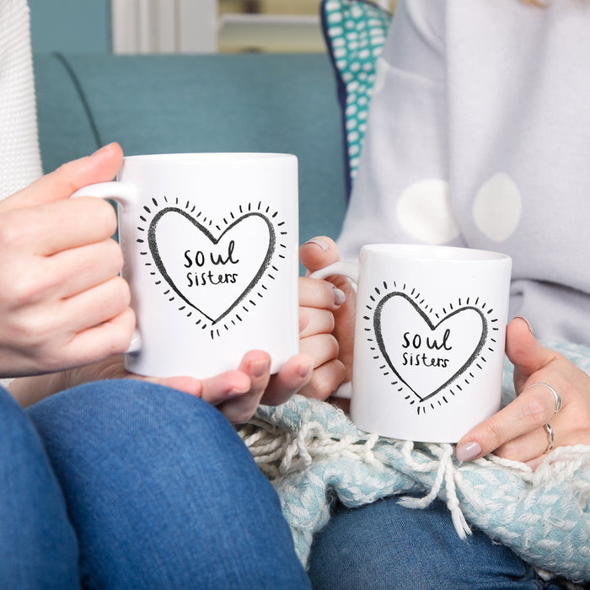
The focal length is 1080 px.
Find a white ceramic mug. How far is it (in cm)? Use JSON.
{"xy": [208, 258], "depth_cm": 46.9}
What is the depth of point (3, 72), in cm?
68.0
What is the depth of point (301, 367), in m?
0.492
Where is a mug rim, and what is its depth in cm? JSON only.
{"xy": [209, 157], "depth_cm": 50.6}
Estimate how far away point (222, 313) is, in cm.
47.5
